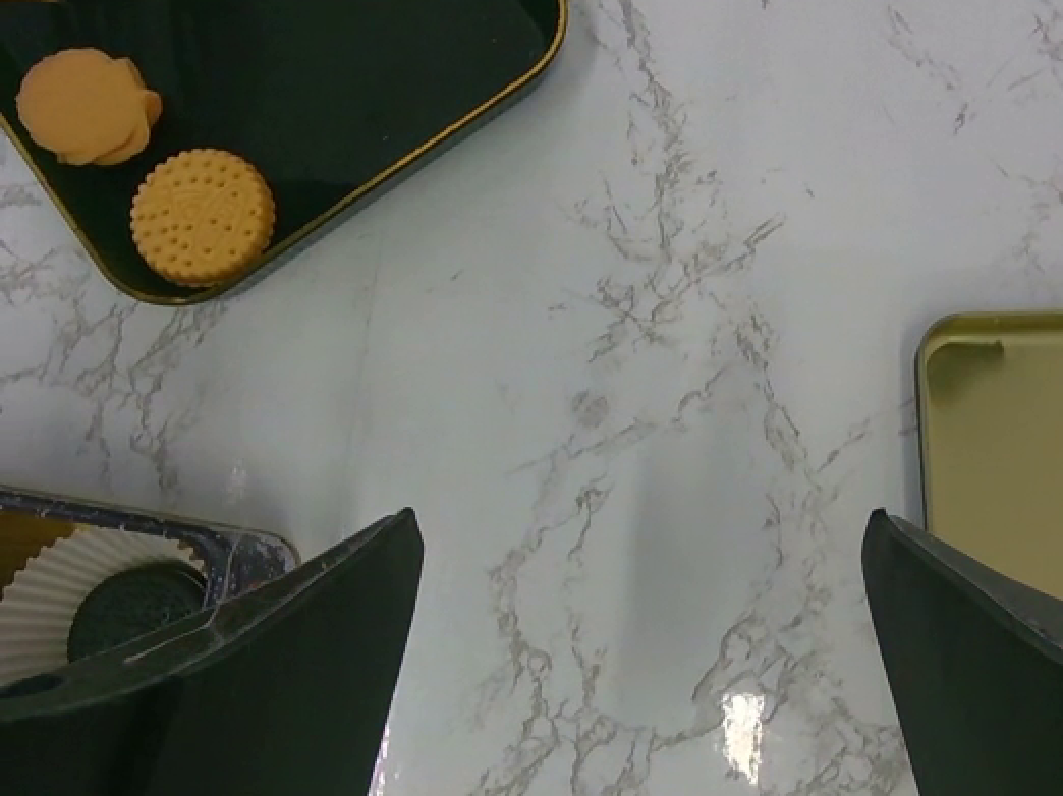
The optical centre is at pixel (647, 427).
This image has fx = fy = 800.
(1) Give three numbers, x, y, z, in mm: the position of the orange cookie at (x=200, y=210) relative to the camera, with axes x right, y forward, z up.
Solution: -152, 269, 74
